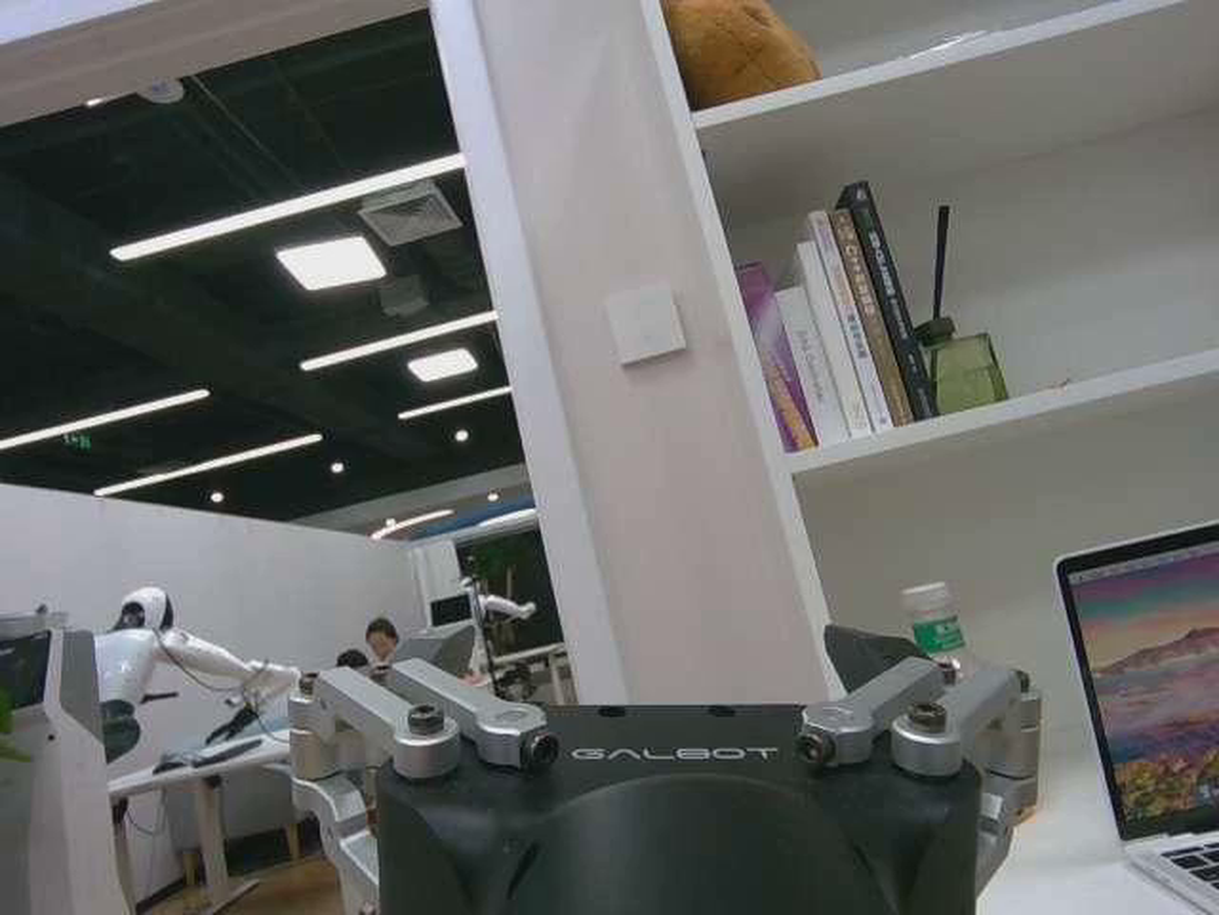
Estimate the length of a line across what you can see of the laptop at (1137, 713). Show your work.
True span: about 21.7 cm
Edges: (1137, 542), (1137, 864)
Span in pixels = 864 - 542 = 322 px
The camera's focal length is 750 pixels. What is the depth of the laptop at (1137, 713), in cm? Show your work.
Distance = focal length * true span / span in pixels = 750 * 21.7 / 322 = 50.5 cm
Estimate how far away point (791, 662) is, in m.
0.869
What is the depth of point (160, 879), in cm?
360.3
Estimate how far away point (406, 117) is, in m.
4.245
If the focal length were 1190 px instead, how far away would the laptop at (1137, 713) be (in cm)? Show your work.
Distance = focal length * true span / span in pixels = 1190 * 21.7 / 322 = 80.2 cm
